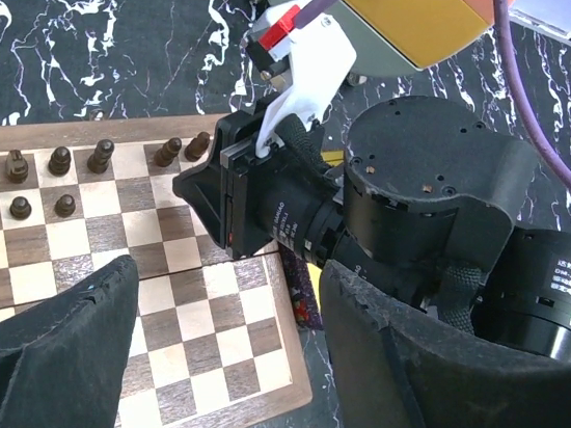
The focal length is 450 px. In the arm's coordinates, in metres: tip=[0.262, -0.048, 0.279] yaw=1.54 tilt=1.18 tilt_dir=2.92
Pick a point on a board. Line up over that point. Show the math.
Board: pixel (215, 377)
Going straight down, the gripper lands at: (100, 305)
Error right in the picture ~ 0.097 m
Error up in the picture ~ -0.060 m
Picture right, in the arm's axes = (cos(yaw), sin(yaw)) = (cos(1.54), sin(1.54)) = (0.031, 1.000)
Picture up, in the arm's axes = (-sin(yaw), cos(yaw)) = (-1.000, 0.031)
Move = error right * picture right + error up * picture up = 0.097 * (0.031, 1.000) + (-0.060) * (-1.000, 0.031) = (0.063, 0.095) m
Target = tip + move = (0.262, -0.048) + (0.063, 0.095) = (0.325, 0.047) m
Distance to move = sqrt(0.063**2 + 0.095**2) = 0.114 m
Lined up before moving (within 0.02 m)? 0.114 >= 0.02, so no
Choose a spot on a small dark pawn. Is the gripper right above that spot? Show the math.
Small dark pawn: pixel (163, 157)
Going straight down, the gripper lands at: (100, 305)
Error right in the picture ~ 0.038 m
Error up in the picture ~ 0.126 m
Picture right, in the arm's axes = (cos(yaw), sin(yaw)) = (cos(1.54), sin(1.54)) = (0.031, 1.000)
Picture up, in the arm's axes = (-sin(yaw), cos(yaw)) = (-1.000, 0.031)
Move = error right * picture right + error up * picture up = 0.038 * (0.031, 1.000) + 0.126 * (-1.000, 0.031) = (-0.125, 0.042) m
Target = tip + move = (0.262, -0.048) + (-0.125, 0.042) = (0.137, -0.006) m
Distance to move = sqrt((-0.125)**2 + 0.042**2) = 0.132 m
Lined up (within 0.02 m)? 0.132 >= 0.02, so no
